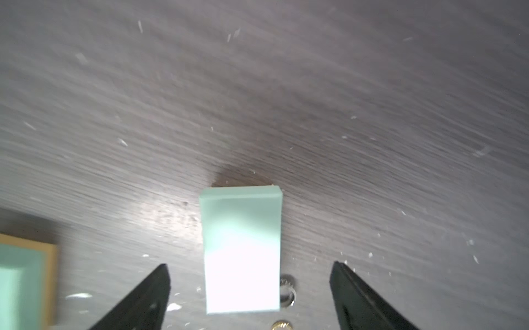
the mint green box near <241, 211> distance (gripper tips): 32 millimeters
